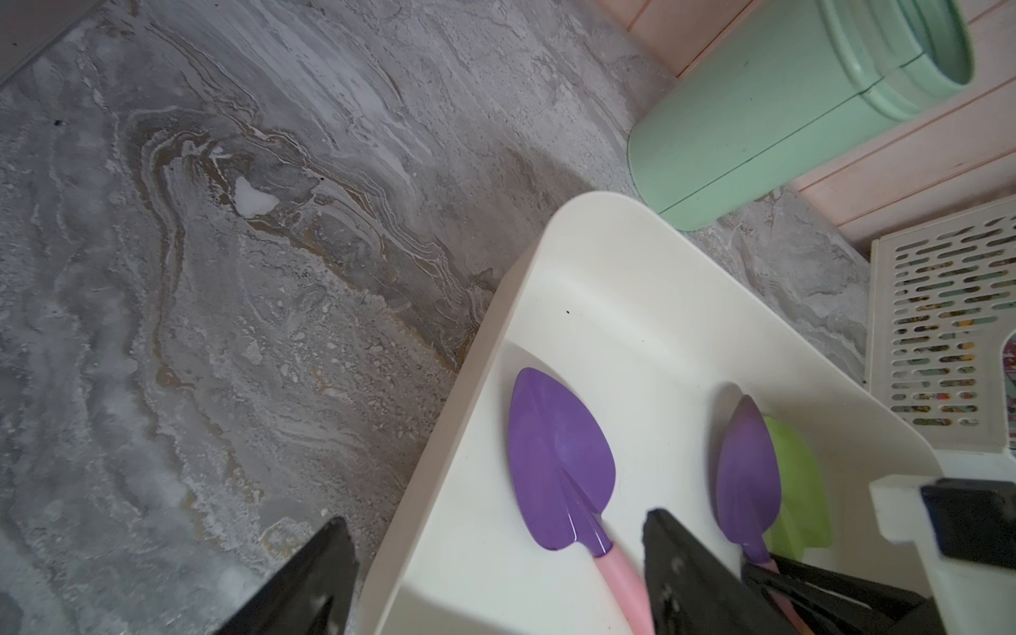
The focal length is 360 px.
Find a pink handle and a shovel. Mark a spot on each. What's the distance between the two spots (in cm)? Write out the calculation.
Pink handle: pixel (626, 583), depth ≈ 20.9 cm
Shovel: pixel (562, 470), depth ≈ 20.1 cm
Difference in the image plane ≈ 7.6 cm
Depth difference = 20.9 − 20.1 = 0.8 cm
Straight-line distance = √(difference in the image plane² + depth difference²) = √(7.6² + 0.8²) = 7.6 cm
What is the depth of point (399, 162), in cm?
22.0
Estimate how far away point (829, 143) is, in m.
0.200
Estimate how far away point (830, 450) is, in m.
0.277
